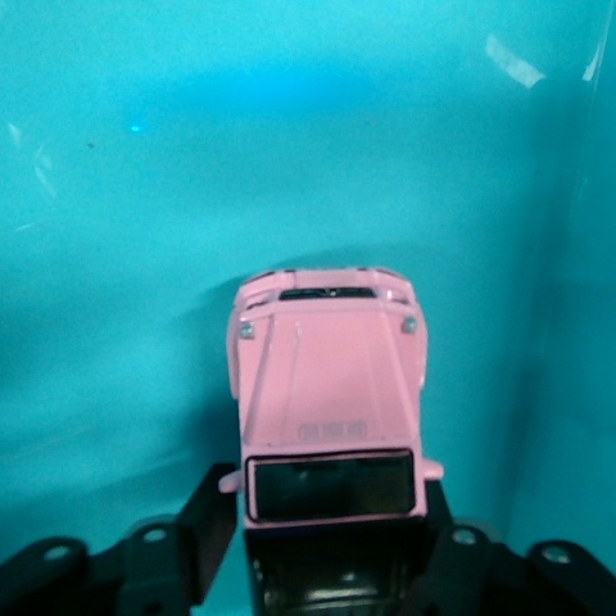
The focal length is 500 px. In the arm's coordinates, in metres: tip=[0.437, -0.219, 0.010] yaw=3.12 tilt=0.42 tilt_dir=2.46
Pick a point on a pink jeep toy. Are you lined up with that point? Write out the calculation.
Pink jeep toy: pixel (329, 343)
Spot straight below the gripper: (327, 490)
Offset right in the image ≈ -0.002 m
Offset up in the image ≈ 0.061 m
Image right, in the arm's axes = (cos(yaw), sin(yaw)) = (cos(3.12), sin(3.12)) = (-1.000, 0.022)
Image up, in the arm's axes = (-sin(yaw), cos(yaw)) = (-0.022, -1.000)
Move = offset right × image right + offset up × image up = -0.002 × (-1.000, 0.022) + 0.061 × (-0.022, -1.000) = (0.001, -0.061) m
Target = tip + move = (0.437, -0.219) + (0.001, -0.061) = (0.438, -0.280) m
Length of the move = √(0.001² + (-0.061)²) = 0.061 m
Lined up (within 0.02 m)? 0.061 ≥ 0.02, so no
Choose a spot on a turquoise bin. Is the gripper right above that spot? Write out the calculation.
Turquoise bin: pixel (552, 161)
Spot straight below the gripper: (327, 490)
Offset right in the image ≈ 0.082 m
Offset up in the image ≈ 0.102 m
Image right, in the arm's axes = (cos(yaw), sin(yaw)) = (cos(3.12), sin(3.12)) = (-1.000, 0.022)
Image up, in the arm's axes = (-sin(yaw), cos(yaw)) = (-0.022, -1.000)
Move = offset right × image right + offset up × image up = 0.082 × (-1.000, 0.022) + 0.102 × (-0.022, -1.000) = (-0.084, -0.100) m
Target = tip + move = (0.437, -0.219) + (-0.084, -0.100) = (0.353, -0.319) m
Length of the move = √((-0.084)² + (-0.100)²) = 0.131 m
Lined up (within 0.02 m)? 0.131 ≥ 0.02, so no
